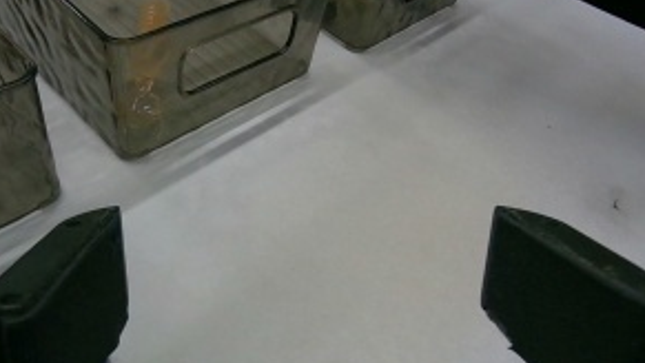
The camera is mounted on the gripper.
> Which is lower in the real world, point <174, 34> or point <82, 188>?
point <82, 188>
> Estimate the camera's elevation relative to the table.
20.1 centimeters
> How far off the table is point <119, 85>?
5.2 centimeters
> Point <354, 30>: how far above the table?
1.5 centimeters
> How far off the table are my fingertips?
11.0 centimeters
